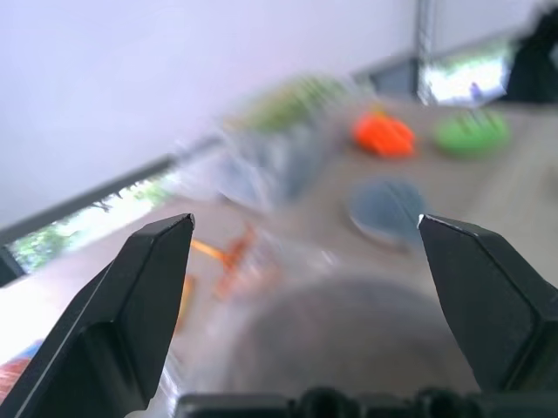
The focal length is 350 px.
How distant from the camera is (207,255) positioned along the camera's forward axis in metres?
0.380

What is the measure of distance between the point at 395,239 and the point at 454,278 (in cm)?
27.9

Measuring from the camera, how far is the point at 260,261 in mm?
355

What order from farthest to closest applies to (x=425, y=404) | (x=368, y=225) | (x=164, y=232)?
(x=368, y=225) → (x=164, y=232) → (x=425, y=404)

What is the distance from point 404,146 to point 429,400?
0.461 metres

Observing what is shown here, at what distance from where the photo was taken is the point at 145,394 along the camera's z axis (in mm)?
70

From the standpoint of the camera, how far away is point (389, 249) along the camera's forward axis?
34.7 centimetres

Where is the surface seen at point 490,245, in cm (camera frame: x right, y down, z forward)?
(4.7, 0.8, 7.5)

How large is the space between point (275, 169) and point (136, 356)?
0.332m

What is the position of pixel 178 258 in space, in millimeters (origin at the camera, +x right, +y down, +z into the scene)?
(-26, 13, 90)

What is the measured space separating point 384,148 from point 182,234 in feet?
1.462

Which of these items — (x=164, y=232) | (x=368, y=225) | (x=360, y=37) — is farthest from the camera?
(x=360, y=37)

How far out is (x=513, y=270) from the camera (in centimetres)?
6.9

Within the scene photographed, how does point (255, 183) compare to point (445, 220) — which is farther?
point (255, 183)

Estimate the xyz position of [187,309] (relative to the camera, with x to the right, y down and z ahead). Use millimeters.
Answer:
(-82, 90, 310)

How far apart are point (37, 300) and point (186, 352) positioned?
25.8cm

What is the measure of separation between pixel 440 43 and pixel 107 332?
4.203 feet

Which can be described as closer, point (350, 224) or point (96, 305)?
point (96, 305)

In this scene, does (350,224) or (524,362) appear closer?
(524,362)

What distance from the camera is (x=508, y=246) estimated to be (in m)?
0.075

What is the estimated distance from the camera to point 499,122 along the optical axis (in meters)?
0.462

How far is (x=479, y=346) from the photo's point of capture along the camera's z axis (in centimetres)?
7.5

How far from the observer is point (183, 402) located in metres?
0.050
